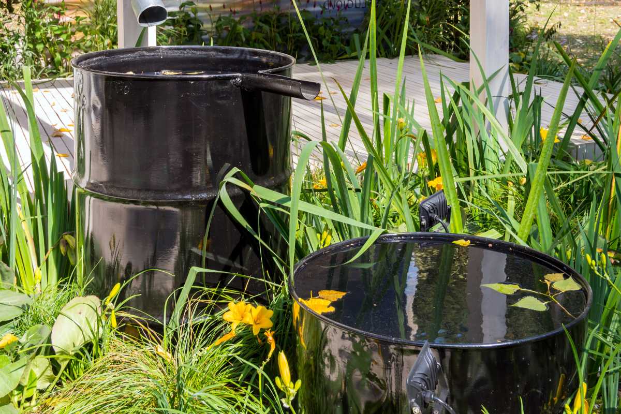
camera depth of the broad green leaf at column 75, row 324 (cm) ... 237
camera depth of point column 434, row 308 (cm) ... 199
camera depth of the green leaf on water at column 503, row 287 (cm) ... 205
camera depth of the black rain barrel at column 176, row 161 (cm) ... 239
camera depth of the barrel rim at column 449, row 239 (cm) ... 225
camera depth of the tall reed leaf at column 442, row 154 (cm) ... 242
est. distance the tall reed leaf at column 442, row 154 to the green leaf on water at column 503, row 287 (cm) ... 48
